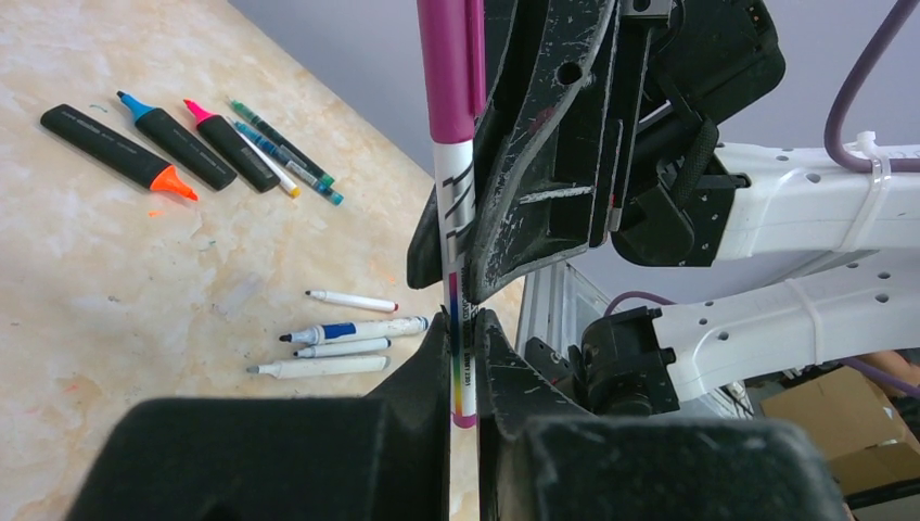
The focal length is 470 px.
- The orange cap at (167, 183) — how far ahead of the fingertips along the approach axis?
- 175 mm.
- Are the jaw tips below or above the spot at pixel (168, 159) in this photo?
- Below.
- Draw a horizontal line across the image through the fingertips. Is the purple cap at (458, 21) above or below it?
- Above.
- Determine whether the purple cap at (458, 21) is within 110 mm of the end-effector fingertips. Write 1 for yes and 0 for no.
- 1
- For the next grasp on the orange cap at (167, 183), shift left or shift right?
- Left.
